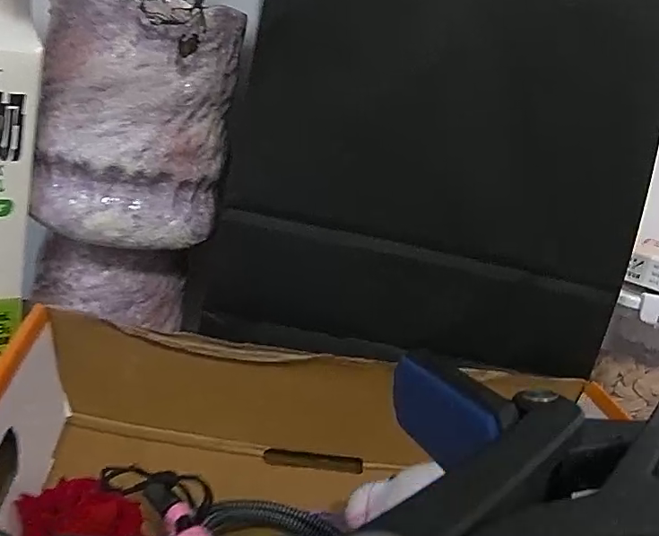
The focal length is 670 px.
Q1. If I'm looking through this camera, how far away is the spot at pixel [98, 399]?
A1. 34.6 cm

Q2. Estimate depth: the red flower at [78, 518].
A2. 23.7 cm

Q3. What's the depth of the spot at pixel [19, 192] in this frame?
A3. 34.8 cm

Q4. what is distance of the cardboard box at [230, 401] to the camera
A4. 35.8 cm

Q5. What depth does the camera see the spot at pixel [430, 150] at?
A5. 37.5 cm

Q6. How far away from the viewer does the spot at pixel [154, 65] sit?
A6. 34.3 cm

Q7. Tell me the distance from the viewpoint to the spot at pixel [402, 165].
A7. 37.7 cm

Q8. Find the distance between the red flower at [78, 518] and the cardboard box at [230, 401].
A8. 13.1 cm

